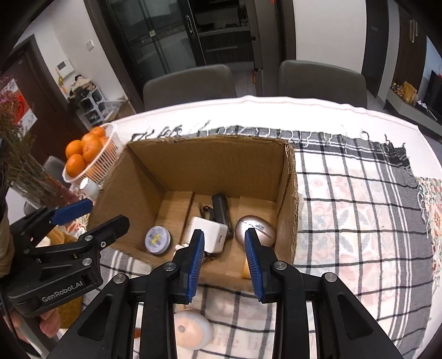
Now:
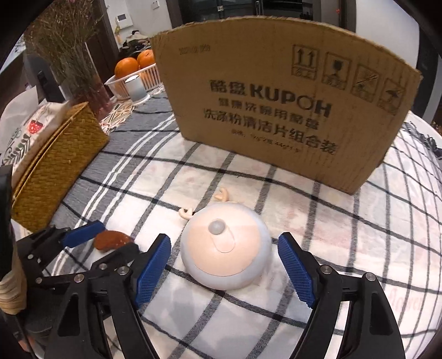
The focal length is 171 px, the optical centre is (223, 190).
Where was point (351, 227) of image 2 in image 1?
[267, 307]
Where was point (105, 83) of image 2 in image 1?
[64, 181]
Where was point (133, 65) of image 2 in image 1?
[81, 164]
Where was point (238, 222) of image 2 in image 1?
[190, 326]
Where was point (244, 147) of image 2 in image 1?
hidden
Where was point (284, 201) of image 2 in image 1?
[218, 299]
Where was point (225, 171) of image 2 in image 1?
hidden
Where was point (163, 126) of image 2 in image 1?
hidden
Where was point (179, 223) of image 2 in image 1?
hidden
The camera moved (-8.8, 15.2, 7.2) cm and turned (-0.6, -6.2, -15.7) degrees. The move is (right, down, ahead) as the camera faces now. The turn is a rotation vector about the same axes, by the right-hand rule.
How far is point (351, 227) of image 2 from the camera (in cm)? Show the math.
Match in image 1: (267, 307)
Lens distortion: too large to triangulate
Estimated depth ~ 13.1 cm
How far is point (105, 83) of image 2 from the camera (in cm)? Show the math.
Match in image 1: (64, 181)
Lens distortion: too large to triangulate
Estimated depth ~ 35.3 cm
